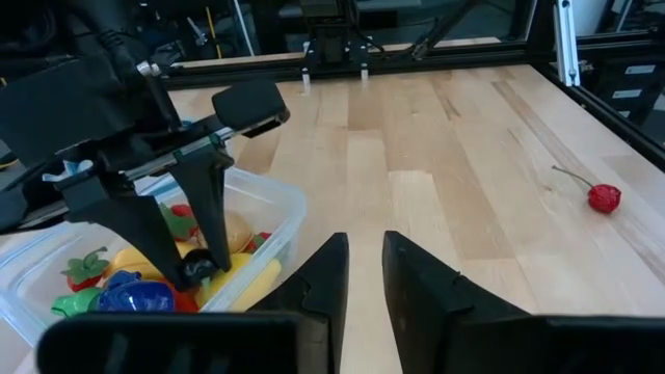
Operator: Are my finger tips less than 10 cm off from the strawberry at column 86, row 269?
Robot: No
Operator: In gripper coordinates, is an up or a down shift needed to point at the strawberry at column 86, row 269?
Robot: Down
